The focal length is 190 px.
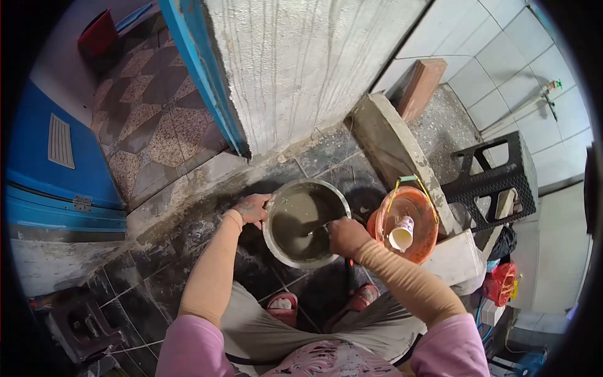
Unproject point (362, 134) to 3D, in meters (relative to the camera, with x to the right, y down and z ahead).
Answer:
(0.272, -0.255, 0.829)

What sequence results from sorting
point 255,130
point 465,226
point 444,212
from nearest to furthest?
point 255,130 → point 444,212 → point 465,226

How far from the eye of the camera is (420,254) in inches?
24.13

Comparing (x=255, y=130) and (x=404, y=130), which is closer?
(x=255, y=130)

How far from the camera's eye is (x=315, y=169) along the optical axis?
0.80 metres

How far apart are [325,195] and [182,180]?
0.54 metres

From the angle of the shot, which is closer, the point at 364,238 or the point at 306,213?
the point at 364,238

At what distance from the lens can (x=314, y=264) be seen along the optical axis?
1.733 ft

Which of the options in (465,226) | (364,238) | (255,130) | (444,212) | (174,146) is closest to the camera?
(364,238)

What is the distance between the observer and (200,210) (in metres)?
0.69

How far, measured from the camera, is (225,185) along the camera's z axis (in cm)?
72.5

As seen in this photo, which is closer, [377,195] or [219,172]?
[219,172]

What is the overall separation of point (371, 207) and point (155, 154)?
38.67 inches

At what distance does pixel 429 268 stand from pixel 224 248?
780 millimetres

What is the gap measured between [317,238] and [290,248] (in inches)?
3.81

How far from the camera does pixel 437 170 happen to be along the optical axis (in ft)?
2.61

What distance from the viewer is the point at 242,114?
39.1cm

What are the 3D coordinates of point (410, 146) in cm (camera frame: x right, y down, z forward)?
(40.5, -16.8, 63.4)

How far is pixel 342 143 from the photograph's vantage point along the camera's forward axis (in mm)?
822

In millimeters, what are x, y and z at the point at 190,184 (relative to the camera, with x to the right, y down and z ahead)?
(-423, -25, 642)

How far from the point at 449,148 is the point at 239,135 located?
3.498 ft

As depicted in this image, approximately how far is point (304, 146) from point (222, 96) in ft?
1.58

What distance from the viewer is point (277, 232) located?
0.65 metres
